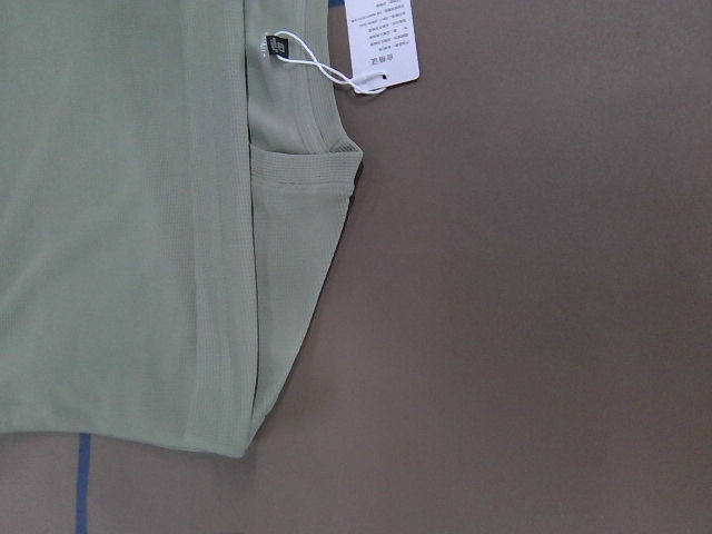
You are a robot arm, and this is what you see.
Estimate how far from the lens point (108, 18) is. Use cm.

approx. 36.6 cm

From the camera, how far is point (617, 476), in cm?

approx. 25.4 cm

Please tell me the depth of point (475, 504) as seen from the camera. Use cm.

approx. 27.3 cm

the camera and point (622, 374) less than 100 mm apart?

nope

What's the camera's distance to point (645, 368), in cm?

approx. 25.3 cm

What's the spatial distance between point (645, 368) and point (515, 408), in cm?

approx. 6.6 cm

